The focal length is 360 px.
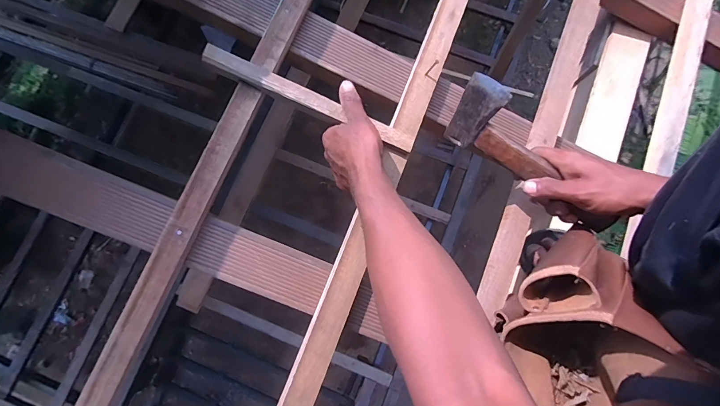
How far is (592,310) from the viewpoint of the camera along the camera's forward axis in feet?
1.07

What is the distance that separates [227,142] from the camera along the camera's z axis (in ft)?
1.49

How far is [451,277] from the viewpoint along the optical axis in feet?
1.00

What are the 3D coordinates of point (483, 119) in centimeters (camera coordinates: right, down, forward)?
(15.5, -10.4, 44.2)

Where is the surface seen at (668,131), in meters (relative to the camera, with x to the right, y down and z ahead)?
(0.498, -0.115, 0.566)

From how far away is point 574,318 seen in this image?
0.33 m

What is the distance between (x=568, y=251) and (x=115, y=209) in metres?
0.55

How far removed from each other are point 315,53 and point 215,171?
219 millimetres

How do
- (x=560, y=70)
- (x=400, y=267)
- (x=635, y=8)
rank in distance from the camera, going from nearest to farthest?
1. (x=400, y=267)
2. (x=560, y=70)
3. (x=635, y=8)

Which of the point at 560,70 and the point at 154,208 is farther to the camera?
the point at 560,70

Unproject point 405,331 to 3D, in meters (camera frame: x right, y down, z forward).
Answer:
(0.035, 0.100, 0.277)

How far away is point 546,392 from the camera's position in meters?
0.40

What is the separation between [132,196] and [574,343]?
59.3cm

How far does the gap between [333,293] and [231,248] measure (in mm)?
145

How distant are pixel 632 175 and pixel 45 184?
668 mm

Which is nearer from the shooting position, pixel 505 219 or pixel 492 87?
pixel 492 87

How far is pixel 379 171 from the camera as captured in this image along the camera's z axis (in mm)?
393

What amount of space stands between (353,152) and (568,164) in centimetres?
24.7

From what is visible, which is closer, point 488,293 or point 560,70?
point 488,293

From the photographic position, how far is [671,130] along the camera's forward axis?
56.4cm

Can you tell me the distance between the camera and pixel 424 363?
259mm

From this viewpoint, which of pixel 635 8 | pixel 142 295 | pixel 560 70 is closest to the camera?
pixel 142 295

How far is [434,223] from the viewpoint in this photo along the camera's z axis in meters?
2.83
